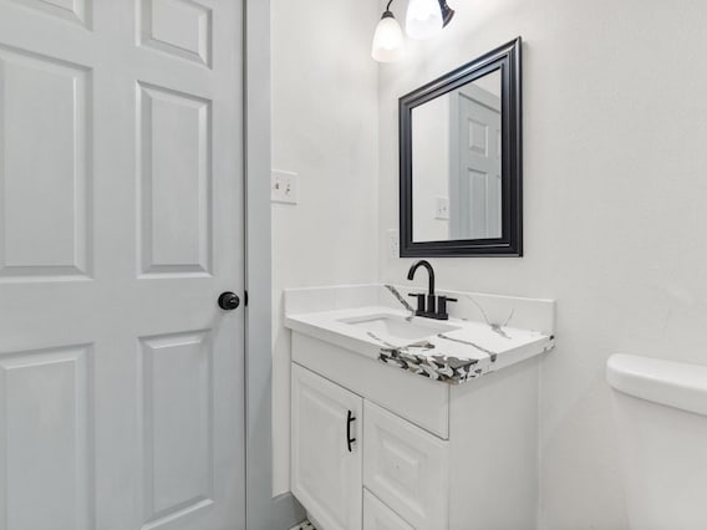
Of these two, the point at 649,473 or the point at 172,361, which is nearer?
the point at 649,473

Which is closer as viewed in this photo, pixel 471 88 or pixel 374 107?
pixel 471 88

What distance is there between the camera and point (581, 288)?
3.19 ft

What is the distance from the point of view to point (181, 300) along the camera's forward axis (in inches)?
44.8

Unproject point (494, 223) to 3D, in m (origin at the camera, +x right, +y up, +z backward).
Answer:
(0.47, 0.14, -1.18)

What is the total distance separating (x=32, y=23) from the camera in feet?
3.08

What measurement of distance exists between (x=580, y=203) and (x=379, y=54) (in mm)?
935

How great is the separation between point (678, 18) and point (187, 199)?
4.43 feet

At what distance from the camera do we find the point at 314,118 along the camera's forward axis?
1.43 metres

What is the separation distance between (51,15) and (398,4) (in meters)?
1.19

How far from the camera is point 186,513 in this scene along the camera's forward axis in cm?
116

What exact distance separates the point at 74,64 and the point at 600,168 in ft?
4.60

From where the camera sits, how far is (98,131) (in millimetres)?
1014

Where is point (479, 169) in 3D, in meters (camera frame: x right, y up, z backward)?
(0.43, 0.33, -1.23)

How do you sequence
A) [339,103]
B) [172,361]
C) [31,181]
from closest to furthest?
[31,181], [172,361], [339,103]

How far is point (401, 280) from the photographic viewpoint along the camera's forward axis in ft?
5.02

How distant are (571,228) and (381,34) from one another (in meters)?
0.99

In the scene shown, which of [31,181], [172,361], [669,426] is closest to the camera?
[669,426]

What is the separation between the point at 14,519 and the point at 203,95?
4.06 feet

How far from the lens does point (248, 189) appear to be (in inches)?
49.1

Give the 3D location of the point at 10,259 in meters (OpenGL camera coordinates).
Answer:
(-0.83, 0.01, -0.92)

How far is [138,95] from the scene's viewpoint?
107cm

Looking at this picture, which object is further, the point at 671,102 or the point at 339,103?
the point at 339,103
